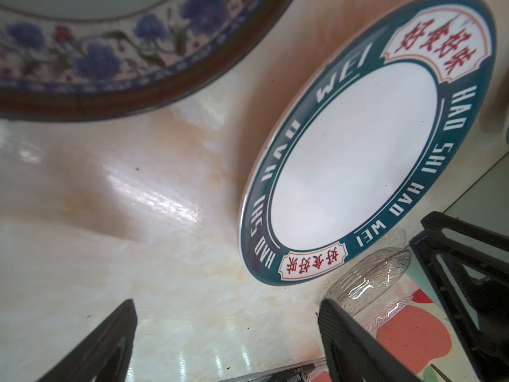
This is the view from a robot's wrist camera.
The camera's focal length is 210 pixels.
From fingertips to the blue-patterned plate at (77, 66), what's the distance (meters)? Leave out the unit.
0.098
